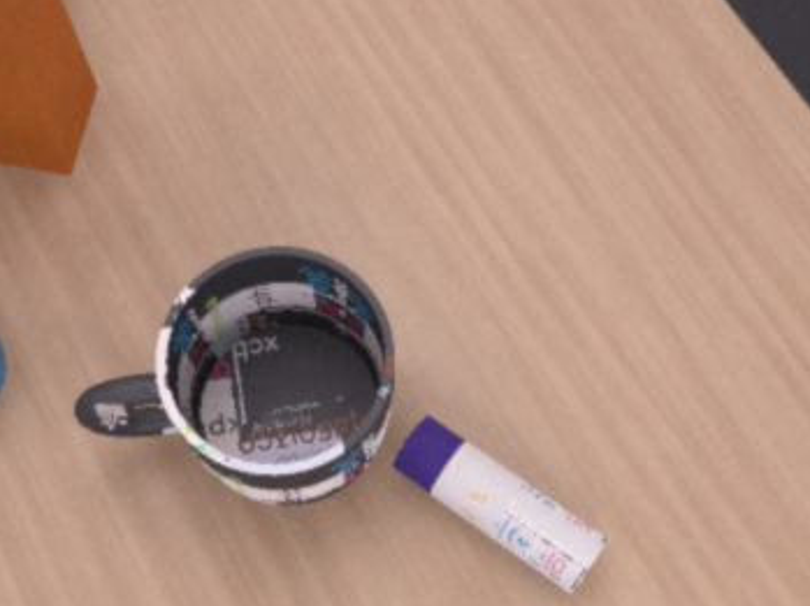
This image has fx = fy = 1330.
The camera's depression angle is 70°.
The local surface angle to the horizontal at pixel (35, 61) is 90°.
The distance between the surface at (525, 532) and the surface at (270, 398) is 98 millimetres.
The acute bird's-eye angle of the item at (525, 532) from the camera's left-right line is 36°.
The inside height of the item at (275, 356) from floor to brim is 58 millimetres.
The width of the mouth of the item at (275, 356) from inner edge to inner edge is 66 millimetres.
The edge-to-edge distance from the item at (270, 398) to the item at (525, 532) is 7 millimetres.
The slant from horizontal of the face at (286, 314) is 83°.
